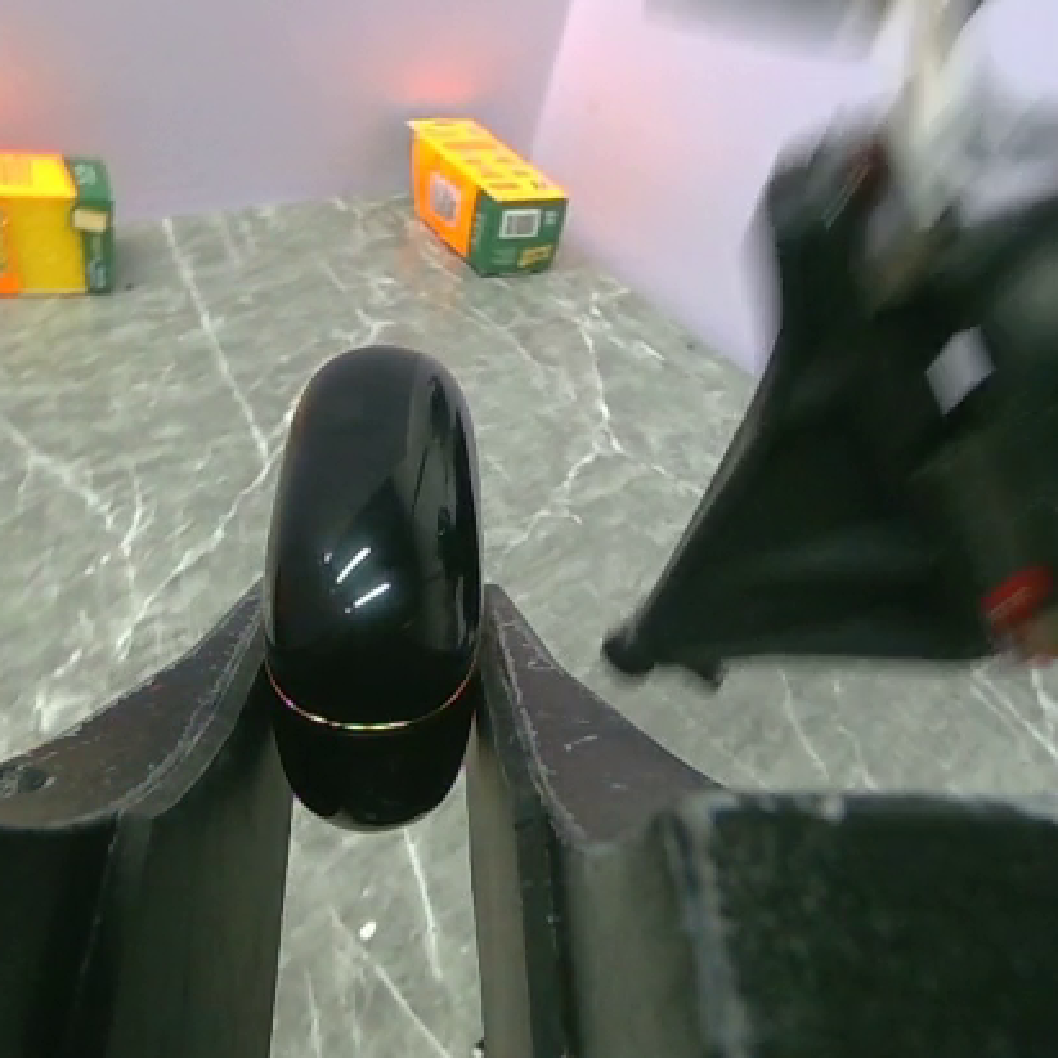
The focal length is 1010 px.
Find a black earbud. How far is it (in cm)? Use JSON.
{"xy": [374, 531], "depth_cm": 10.4}
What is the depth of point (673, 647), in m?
0.244
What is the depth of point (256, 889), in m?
0.101
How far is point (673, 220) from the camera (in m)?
0.873
